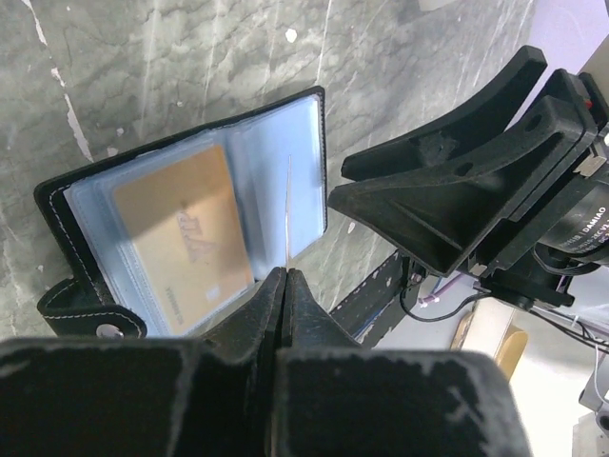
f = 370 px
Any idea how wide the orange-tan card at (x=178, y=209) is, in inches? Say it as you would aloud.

Two inches.

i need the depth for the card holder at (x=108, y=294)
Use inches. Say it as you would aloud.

Six inches.

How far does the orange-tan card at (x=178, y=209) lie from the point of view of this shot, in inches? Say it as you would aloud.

Seven inches.

